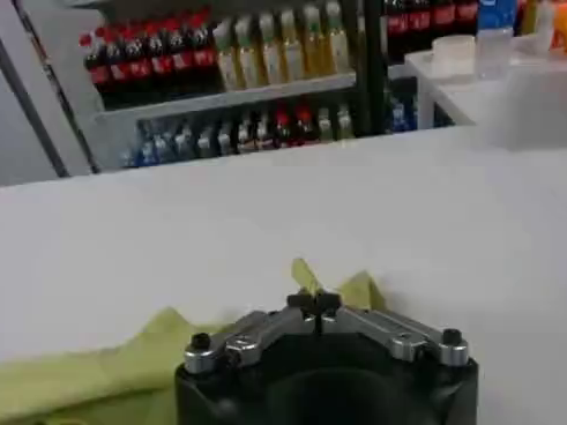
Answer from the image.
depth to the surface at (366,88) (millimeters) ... 1147
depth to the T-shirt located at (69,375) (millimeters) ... 282
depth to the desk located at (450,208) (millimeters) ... 388
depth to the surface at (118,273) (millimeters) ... 399
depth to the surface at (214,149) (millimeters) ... 1391
